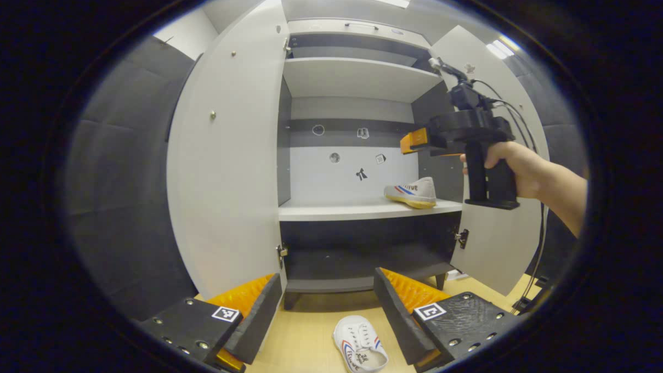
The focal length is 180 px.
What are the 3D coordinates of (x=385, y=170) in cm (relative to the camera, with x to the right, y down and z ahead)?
(21.1, -6.9, 65.7)

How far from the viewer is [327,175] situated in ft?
2.078

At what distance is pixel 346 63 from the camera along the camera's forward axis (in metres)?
0.414

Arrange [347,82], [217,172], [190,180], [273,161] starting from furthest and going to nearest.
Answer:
1. [347,82]
2. [273,161]
3. [217,172]
4. [190,180]

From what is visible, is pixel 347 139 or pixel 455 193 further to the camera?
pixel 347 139

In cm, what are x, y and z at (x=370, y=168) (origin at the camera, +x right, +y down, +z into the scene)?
(14.7, -7.6, 64.8)

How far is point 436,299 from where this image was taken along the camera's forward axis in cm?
7.7

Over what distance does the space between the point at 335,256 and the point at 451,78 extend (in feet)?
2.560

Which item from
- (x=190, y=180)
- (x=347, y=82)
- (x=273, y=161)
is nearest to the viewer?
(x=190, y=180)

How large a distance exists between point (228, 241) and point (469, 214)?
50.1 centimetres

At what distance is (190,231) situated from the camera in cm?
10.8

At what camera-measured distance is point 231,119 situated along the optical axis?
0.178 metres

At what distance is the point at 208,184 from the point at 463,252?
545mm

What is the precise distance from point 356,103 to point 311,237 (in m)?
0.627

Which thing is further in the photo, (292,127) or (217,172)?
(292,127)

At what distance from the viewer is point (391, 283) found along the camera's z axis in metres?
0.115

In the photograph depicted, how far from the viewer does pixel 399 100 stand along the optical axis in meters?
0.635

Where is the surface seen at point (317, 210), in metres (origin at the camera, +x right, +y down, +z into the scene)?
(-0.035, 0.067, 0.428)

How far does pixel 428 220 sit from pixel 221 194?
657mm

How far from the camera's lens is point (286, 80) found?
493 millimetres

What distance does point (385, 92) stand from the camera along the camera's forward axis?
590mm

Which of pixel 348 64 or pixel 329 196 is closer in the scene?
pixel 348 64
